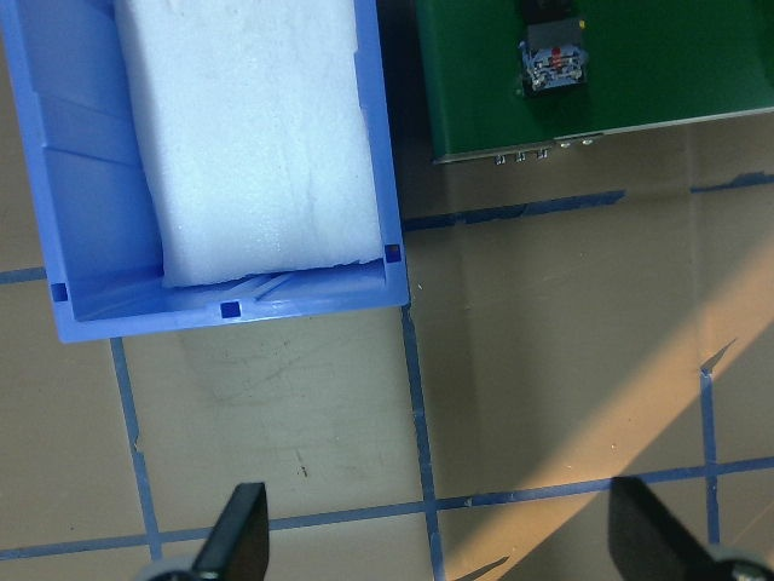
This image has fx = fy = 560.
What's the approach distance from the fingertips to the red button at x=555, y=59, in centimeters? Format: JSON Answer: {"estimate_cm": 21.7}
What left/right and up/down correction puts the red button at x=555, y=59 dead ahead of the jaws, in centimeters? Format: JSON Use signs: + is right and up. Answer: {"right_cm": 9.1, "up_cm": 18.2}
